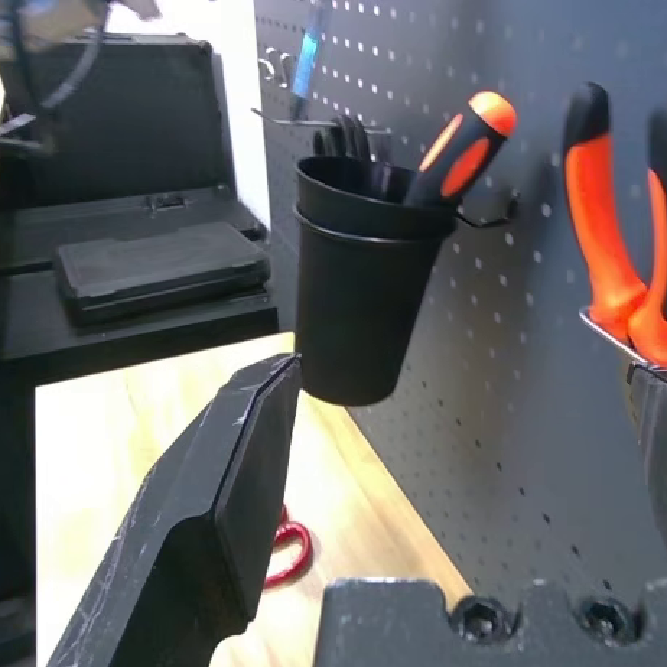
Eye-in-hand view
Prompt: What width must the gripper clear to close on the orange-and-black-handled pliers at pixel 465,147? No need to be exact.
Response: 25 mm

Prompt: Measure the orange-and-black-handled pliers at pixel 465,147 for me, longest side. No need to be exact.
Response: 58 mm

